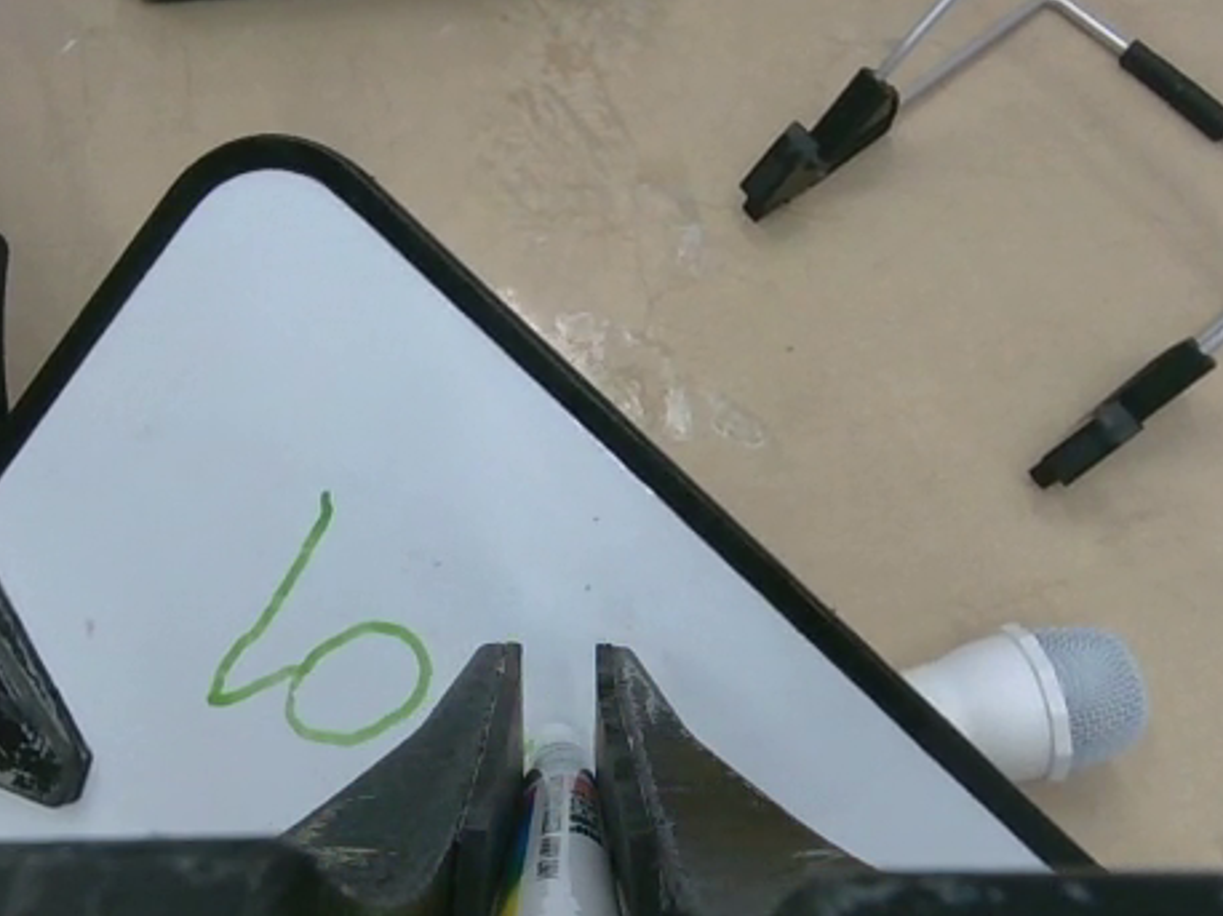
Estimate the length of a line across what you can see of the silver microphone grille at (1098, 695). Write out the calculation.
Physical span ≈ 3.9 cm
Edge pixels: (1079, 629), (1116, 754)
Span in pixels = √((1116 − 1079)² + (754 − 629)²) = 130 px
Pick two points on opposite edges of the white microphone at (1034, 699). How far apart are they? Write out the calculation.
Physical span ≈ 4.7 cm
Edge pixels: (1001, 627), (1069, 773)
Span in pixels = √((1069 − 1001)² + (773 − 627)²) = 161 px
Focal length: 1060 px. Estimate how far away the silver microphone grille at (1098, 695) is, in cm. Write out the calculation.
Distance = focal length × physical span / span in pixels = 1060 × 3.9 / 130 = 31.8 cm
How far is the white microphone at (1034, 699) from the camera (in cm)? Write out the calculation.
Distance = focal length × physical span / span in pixels = 1060 × 4.7 / 161 = 30.9 cm
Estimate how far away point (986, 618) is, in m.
0.36
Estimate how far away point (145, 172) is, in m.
0.42
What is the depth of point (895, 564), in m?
0.37
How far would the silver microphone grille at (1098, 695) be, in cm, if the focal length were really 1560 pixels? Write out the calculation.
Distance = focal length × physical span / span in pixels = 1560 × 3.9 / 130 = 46.8 cm
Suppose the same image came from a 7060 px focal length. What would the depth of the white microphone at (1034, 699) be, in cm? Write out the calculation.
Distance = focal length × physical span / span in pixels = 7060 × 4.7 / 161 = 206.1 cm
